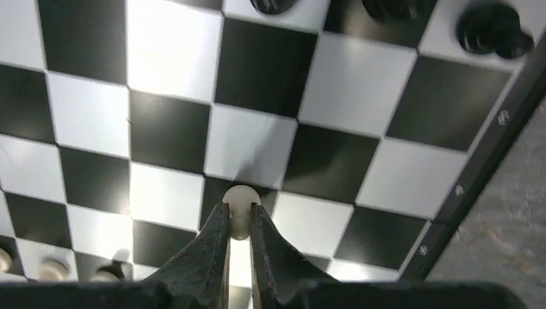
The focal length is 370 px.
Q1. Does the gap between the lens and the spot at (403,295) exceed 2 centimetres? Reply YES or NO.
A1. YES

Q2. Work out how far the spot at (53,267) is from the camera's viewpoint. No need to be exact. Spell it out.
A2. Eighteen centimetres

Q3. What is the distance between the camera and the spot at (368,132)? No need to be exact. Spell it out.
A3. Fourteen centimetres

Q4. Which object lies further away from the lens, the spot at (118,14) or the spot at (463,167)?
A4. The spot at (463,167)

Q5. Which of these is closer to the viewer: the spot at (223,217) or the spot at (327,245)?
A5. The spot at (223,217)

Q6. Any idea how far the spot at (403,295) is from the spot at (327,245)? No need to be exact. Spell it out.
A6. Fourteen centimetres

